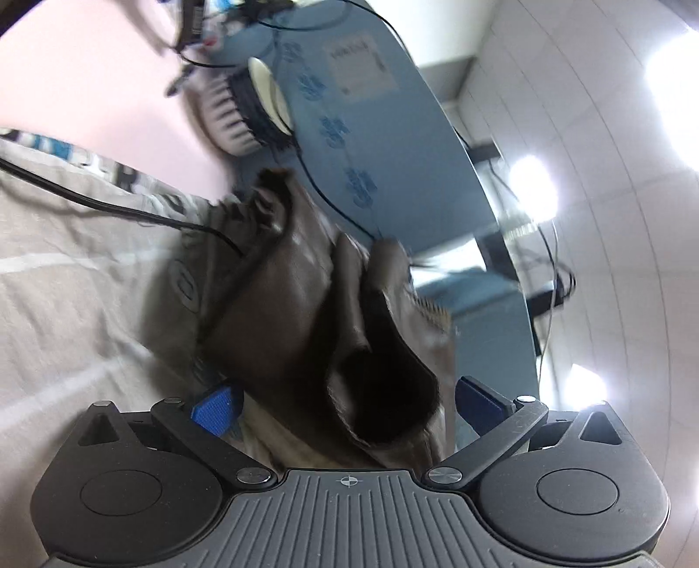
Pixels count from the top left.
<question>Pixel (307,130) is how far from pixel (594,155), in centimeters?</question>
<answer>249.8 cm.</answer>
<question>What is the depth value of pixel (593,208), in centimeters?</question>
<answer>202.0 cm.</answer>
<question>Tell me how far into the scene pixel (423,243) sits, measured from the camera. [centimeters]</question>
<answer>34.9 cm.</answer>
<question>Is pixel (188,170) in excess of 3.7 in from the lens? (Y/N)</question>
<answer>Y.</answer>
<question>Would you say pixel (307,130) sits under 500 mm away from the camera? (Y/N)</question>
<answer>Y.</answer>
